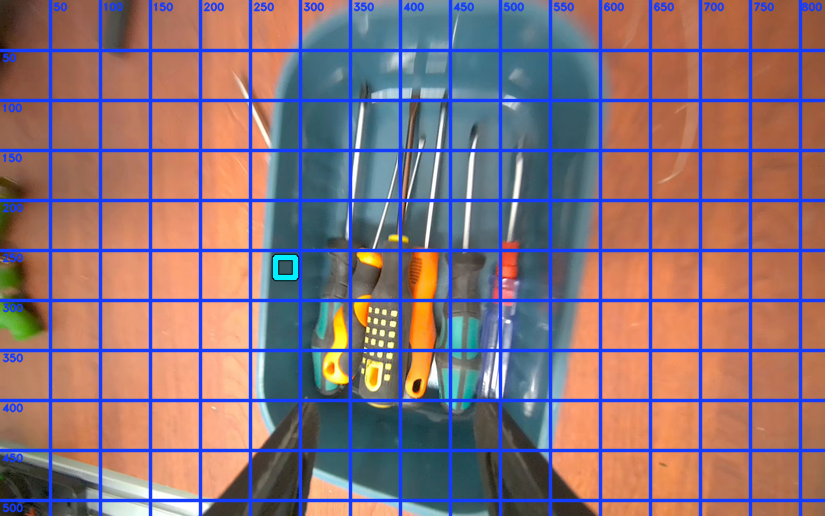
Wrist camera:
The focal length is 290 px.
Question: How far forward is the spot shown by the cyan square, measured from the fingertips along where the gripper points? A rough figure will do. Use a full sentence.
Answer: The approach depth from the fingertips to the spot shown by the cyan square is about 10 cm.

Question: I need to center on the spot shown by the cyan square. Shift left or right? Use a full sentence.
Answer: Compared with the jaws, the spot shown by the cyan square is off to the left.

